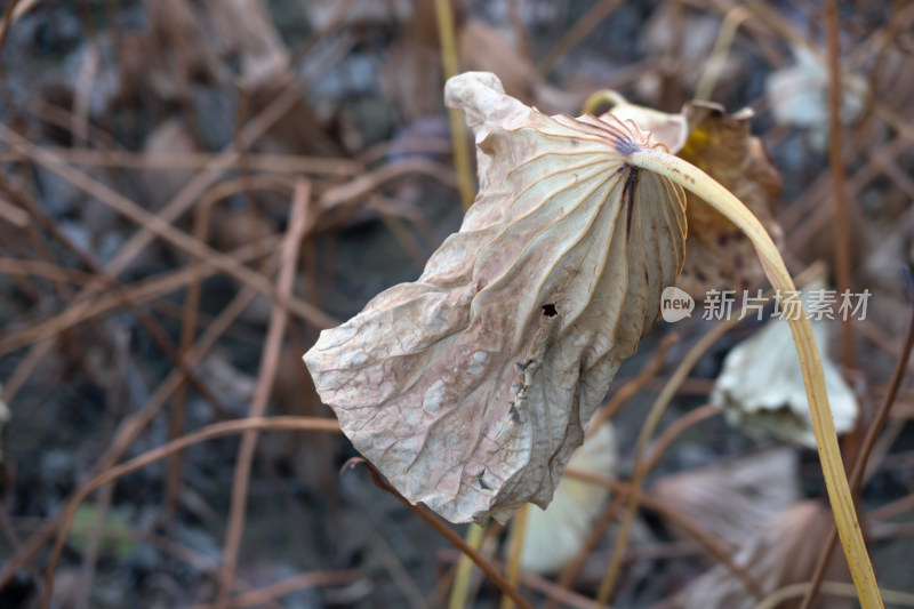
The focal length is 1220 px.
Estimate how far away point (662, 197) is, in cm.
55.8
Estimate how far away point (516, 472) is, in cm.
55.4
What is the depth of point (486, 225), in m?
0.58
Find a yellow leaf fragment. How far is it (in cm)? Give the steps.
Pixel: (510, 312)
Edge pixels: (407, 497), (619, 120)
Span in pixels = sqrt((619 - 407)^2 + (497 - 120)^2) = 433 px
Actual span: about 20.0 cm
Depth = focal length * actual span / span in pixels = 1220 * 20.0 / 433 = 56.4 cm
